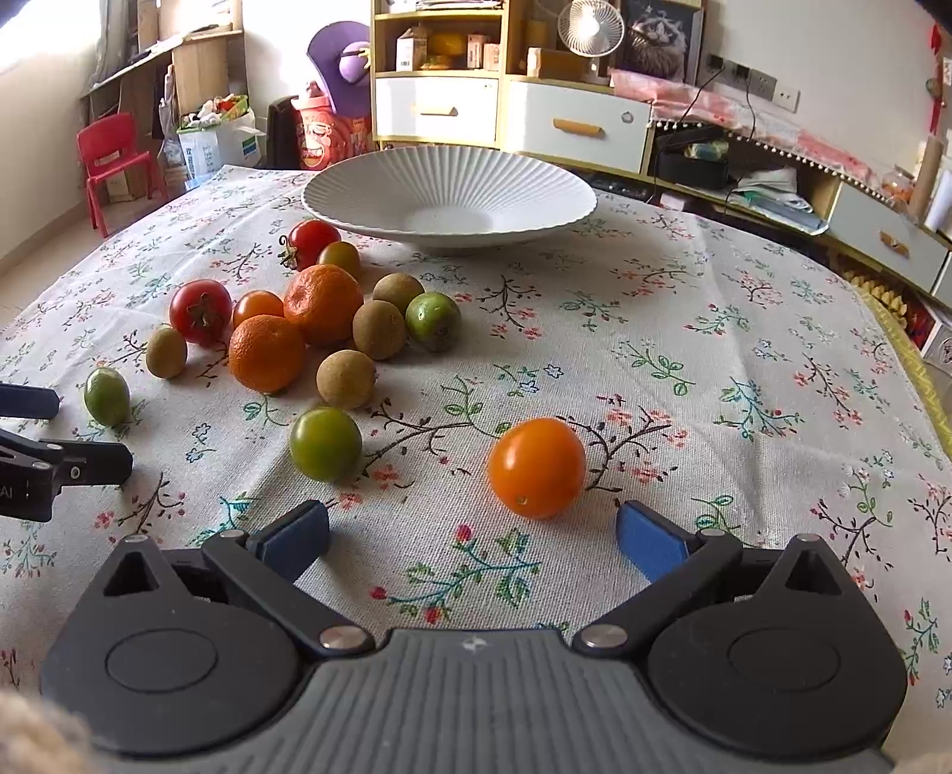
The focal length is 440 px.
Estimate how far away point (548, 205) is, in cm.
29.7
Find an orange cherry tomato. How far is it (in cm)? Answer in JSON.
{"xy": [536, 463], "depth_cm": 13.4}
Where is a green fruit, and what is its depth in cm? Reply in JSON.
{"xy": [325, 436], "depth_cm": 14.8}
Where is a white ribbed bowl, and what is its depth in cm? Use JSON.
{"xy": [457, 197], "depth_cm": 33.3}
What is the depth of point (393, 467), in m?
0.161
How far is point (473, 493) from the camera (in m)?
0.152
